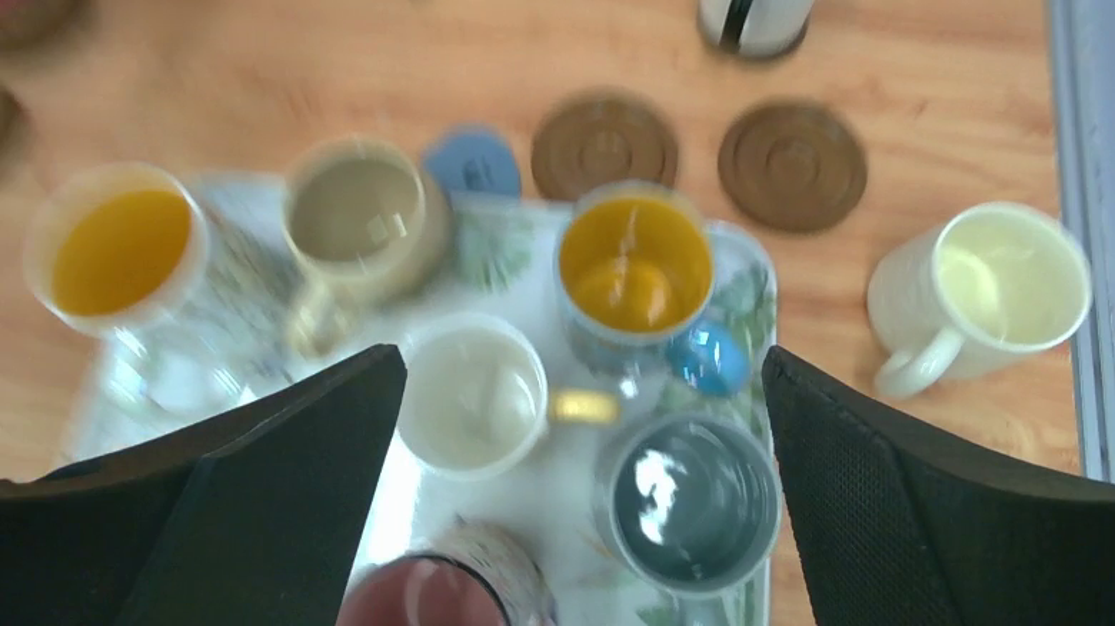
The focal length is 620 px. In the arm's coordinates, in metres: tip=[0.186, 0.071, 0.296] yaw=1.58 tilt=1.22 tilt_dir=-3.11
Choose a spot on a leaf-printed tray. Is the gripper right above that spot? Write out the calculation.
Leaf-printed tray: pixel (493, 279)
Going straight down, the gripper lands at: (609, 454)
Error right in the picture ≈ -0.082 m
Error up in the picture ≈ 0.119 m
Picture right, in the arm's axes = (cos(yaw), sin(yaw)) = (cos(1.58), sin(1.58)) = (-0.009, 1.000)
Picture up, in the arm's axes = (-sin(yaw), cos(yaw)) = (-1.000, -0.009)
Move = error right × picture right + error up × picture up = -0.082 × (-0.009, 1.000) + 0.119 × (-1.000, -0.009) = (-0.118, -0.083) m
Target = tip + move = (0.186, 0.071) + (-0.118, -0.083) = (0.068, -0.012) m
Distance to move = √((-0.118)² + (-0.083)²) = 0.144 m
Lined up (within 0.02 m)? 0.144 ≥ 0.02, so no
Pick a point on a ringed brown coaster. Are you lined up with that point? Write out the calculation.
Ringed brown coaster: pixel (794, 162)
Going straight down, the gripper lands at: (609, 454)
Error right in the picture ≈ 0.139 m
Error up in the picture ≈ 0.212 m
Picture right, in the arm's axes = (cos(yaw), sin(yaw)) = (cos(1.58), sin(1.58)) = (-0.009, 1.000)
Picture up, in the arm's axes = (-sin(yaw), cos(yaw)) = (-1.000, -0.009)
Move = error right × picture right + error up × picture up = 0.139 × (-0.009, 1.000) + 0.212 × (-1.000, -0.009) = (-0.213, 0.137) m
Target = tip + move = (0.186, 0.071) + (-0.213, 0.137) = (-0.027, 0.208) m
Distance to move = √((-0.213)² + 0.137²) = 0.253 m
Lined up (within 0.02 m)? 0.253 ≥ 0.02, so no
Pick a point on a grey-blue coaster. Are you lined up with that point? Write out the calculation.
Grey-blue coaster: pixel (469, 160)
Going straight down, the gripper lands at: (609, 454)
Error right in the picture ≈ -0.107 m
Error up in the picture ≈ 0.215 m
Picture right, in the arm's axes = (cos(yaw), sin(yaw)) = (cos(1.58), sin(1.58)) = (-0.009, 1.000)
Picture up, in the arm's axes = (-sin(yaw), cos(yaw)) = (-1.000, -0.009)
Move = error right × picture right + error up × picture up = -0.107 × (-0.009, 1.000) + 0.215 × (-1.000, -0.009) = (-0.214, -0.109) m
Target = tip + move = (0.186, 0.071) + (-0.214, -0.109) = (-0.028, -0.038) m
Distance to move = √((-0.214)² + (-0.109)²) = 0.240 m
Lined up (within 0.02 m)? 0.240 ≥ 0.02, so no
